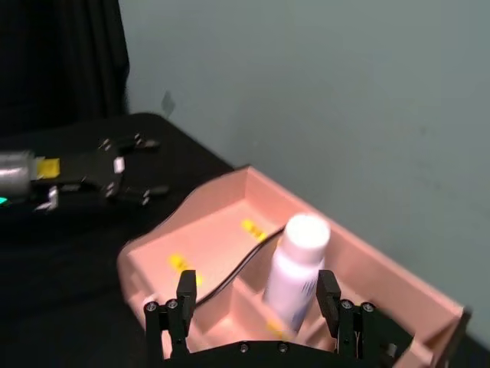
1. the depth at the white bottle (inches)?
9.1 in
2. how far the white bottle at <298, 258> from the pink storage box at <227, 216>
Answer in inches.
7.1 in
